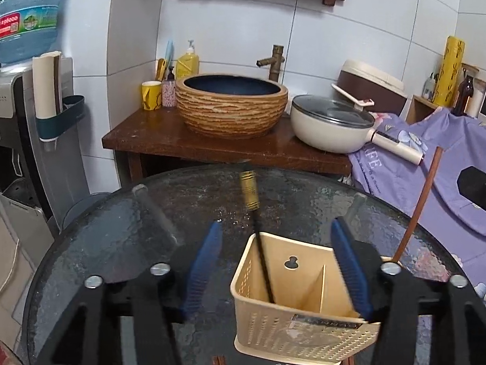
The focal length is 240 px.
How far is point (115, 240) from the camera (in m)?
0.33
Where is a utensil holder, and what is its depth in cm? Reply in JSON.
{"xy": [313, 326], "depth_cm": 15.3}
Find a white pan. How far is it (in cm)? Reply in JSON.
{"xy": [331, 126], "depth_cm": 68.2}
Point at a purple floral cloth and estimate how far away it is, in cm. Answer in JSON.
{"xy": [451, 217], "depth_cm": 59.2}
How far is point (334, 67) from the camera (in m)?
1.04
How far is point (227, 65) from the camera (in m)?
1.00
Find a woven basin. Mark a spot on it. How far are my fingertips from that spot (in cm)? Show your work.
Where the fingertips would meet: at (276, 222), depth ≈ 13.1 cm
Woven basin: at (216, 106), depth ≈ 64.7 cm
Ahead = object depth − fingertip depth = 64.7 − 13.1 = 51.6 cm
Right of the fingertips ≈ -16.6 cm
Down from the fingertips ≈ -18.0 cm
Total distance = √(ahead² + right² + down²) = √(51.6² + (-16.6)² + (-18.0)²) = 57.1 cm
